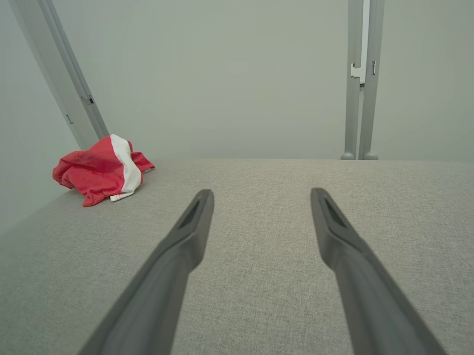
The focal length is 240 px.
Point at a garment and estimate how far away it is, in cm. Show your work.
Pixel: (100, 170)
Edges: (81, 193), (127, 141)
Span in pixels = √((127 − 81)² + (193 − 141)²) = 69 px
Actual span ≈ 13.7 cm
Depth = focal length × actual span / span in pixels = 240 × 13.7 / 69 = 47.7 cm
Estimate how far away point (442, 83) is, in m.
0.61
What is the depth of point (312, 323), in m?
0.21
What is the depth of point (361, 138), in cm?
74.7
